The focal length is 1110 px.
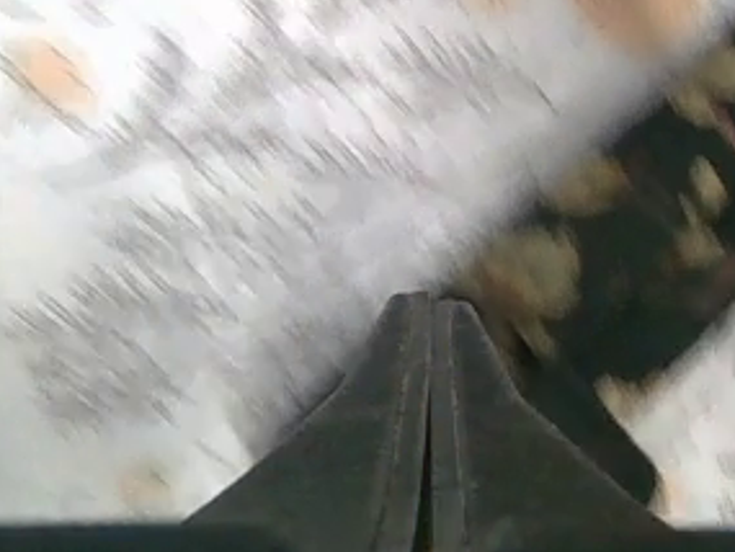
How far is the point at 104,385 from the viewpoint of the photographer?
24.2 cm

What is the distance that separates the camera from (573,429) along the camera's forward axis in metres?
0.261

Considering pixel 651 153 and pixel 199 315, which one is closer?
pixel 199 315

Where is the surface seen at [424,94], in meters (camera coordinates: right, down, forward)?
(0.014, -0.045, 0.269)

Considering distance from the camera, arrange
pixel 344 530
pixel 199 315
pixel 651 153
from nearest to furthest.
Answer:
pixel 344 530, pixel 199 315, pixel 651 153

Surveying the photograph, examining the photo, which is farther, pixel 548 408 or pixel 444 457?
pixel 548 408

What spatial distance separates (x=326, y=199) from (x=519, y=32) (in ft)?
0.224

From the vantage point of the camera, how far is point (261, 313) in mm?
253

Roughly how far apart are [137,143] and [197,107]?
0.016 m

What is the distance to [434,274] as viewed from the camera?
0.873ft

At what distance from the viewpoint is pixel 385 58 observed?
0.267 metres

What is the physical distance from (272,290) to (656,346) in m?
0.095

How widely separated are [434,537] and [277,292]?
0.179 m

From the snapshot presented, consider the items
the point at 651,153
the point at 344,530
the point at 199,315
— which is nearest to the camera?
the point at 344,530

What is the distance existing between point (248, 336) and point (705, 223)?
0.117 meters

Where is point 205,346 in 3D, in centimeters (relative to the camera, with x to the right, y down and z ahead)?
(-3.5, 1.5, 24.9)

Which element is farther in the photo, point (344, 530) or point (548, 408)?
point (548, 408)

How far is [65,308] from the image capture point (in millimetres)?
241

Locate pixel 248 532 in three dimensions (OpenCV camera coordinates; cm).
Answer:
(-0.4, 0.8, 3.7)

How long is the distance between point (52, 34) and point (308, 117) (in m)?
0.059

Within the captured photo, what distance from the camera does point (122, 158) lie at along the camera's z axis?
247mm

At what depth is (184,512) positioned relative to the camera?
24.4 cm

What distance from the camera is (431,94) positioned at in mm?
270
